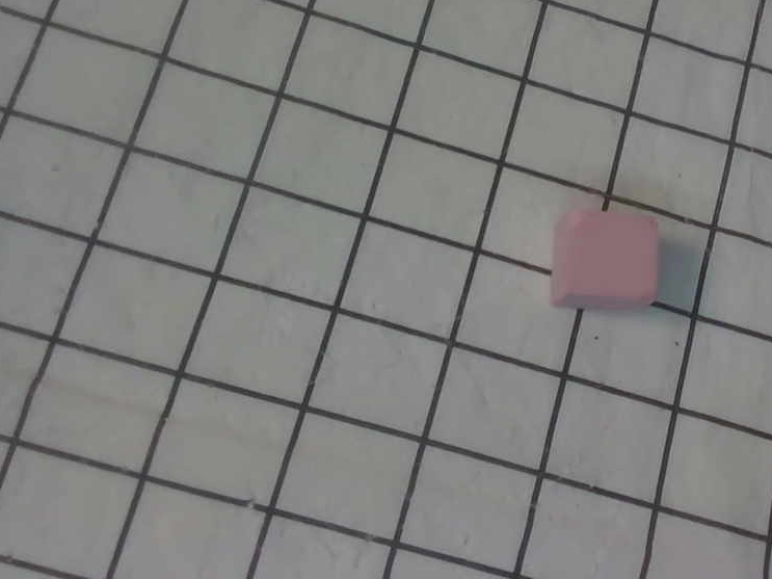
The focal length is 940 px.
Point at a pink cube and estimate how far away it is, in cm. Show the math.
Pixel: (605, 242)
Opposite edges: (603, 309), (606, 212)
Apparent size = √((606 - 603)² + (309 - 212)²) = 97 px
Actual size ≈ 3.7 cm
Distance from the camera = focal length × actual size / apparent size = 940 × 3.7 / 97 = 35.9 cm
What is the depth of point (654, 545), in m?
0.37
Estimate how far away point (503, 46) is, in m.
0.41
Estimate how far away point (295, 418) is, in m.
0.36
